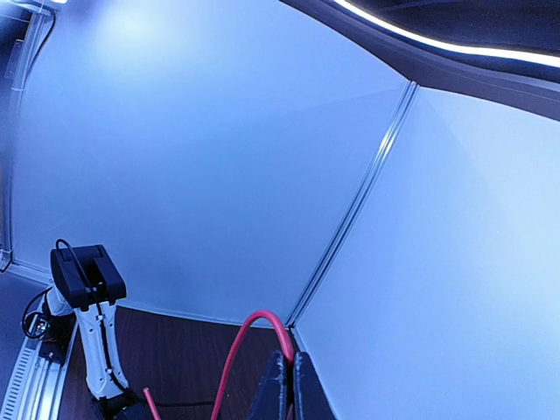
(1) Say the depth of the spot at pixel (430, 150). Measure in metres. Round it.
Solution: 0.71m
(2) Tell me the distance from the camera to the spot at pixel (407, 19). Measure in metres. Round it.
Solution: 2.56m
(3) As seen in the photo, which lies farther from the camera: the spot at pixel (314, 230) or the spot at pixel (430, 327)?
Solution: the spot at pixel (314, 230)
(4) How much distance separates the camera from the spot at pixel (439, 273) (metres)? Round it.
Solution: 0.61m
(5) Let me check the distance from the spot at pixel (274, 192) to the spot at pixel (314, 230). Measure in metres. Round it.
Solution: 0.20m
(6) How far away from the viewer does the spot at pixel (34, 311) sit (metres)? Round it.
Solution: 0.56m
